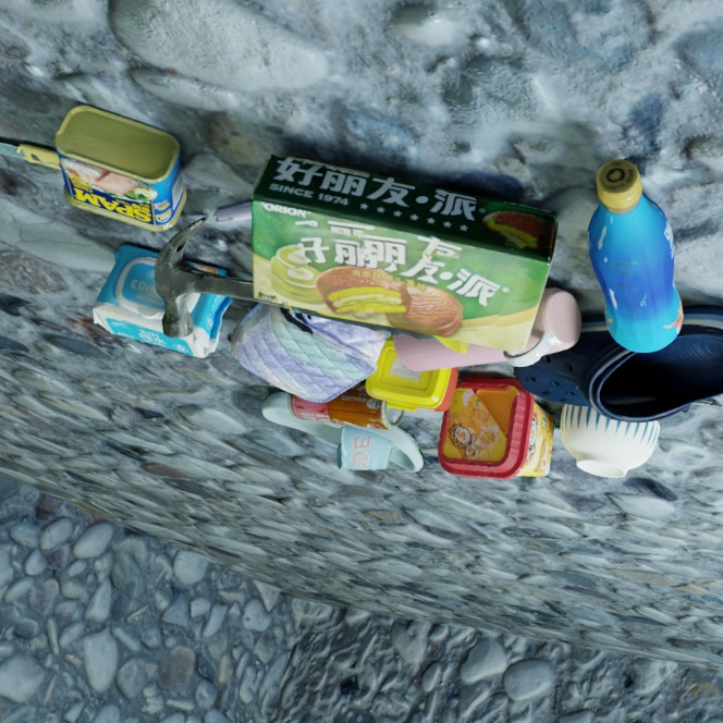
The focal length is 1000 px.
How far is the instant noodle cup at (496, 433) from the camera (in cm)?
118.3
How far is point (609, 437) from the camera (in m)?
1.135
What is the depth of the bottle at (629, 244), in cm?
77.2
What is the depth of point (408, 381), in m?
1.077
